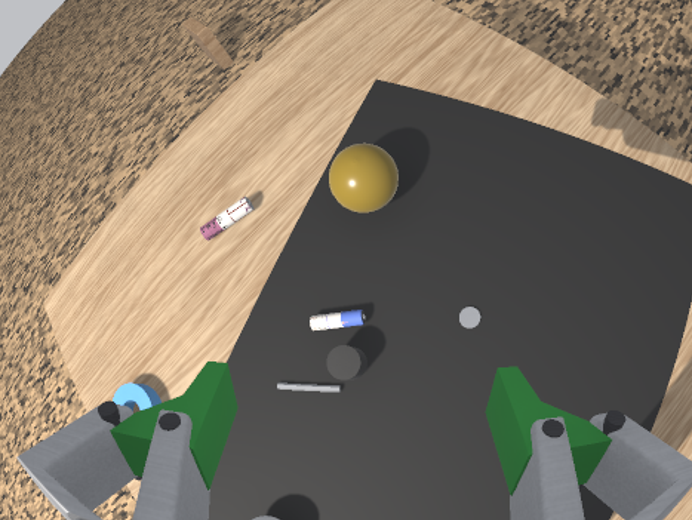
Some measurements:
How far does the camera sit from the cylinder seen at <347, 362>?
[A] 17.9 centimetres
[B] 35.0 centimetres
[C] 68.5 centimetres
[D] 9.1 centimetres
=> B
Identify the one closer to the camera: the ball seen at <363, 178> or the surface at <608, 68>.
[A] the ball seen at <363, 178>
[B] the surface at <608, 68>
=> A
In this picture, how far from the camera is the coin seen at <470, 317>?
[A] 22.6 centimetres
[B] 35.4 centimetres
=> B
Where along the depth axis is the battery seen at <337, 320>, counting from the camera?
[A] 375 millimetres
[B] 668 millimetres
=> A
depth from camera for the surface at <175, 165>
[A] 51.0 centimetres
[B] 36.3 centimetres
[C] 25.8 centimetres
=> A
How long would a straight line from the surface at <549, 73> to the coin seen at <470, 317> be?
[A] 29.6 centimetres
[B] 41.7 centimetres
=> A
